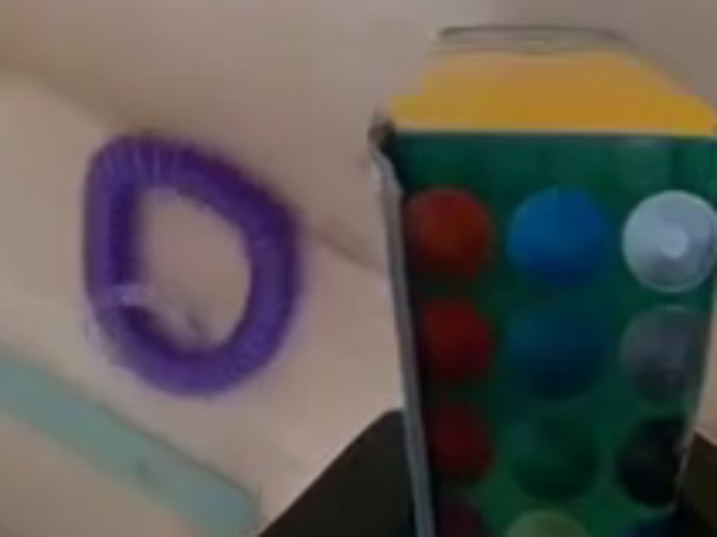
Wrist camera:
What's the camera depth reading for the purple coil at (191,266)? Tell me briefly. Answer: The camera is separated from the purple coil at (191,266) by 0.221 m.
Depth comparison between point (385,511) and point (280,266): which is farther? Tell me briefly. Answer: Of point (385,511) and point (280,266), the one sitting further away is point (280,266).
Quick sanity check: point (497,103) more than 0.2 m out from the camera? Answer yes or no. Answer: no
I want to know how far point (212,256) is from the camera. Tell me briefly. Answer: Along the camera's viewing axis, point (212,256) is 0.219 m out.
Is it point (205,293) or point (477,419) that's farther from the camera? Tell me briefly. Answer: Between point (205,293) and point (477,419), the object deeper in the scene is point (205,293).
